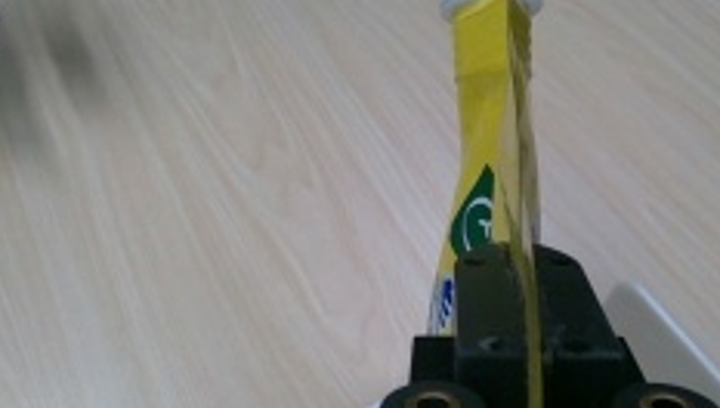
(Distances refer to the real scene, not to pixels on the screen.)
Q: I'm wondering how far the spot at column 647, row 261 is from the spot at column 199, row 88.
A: Roughly 30.8 cm in a straight line.
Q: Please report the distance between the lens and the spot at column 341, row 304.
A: Estimated at 36.0 cm.
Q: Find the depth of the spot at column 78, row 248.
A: Around 40.1 cm.
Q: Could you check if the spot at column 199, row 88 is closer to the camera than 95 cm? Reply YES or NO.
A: YES
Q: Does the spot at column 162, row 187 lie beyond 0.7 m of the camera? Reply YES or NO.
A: NO
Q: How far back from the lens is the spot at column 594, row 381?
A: The spot at column 594, row 381 sits about 7.4 cm away.
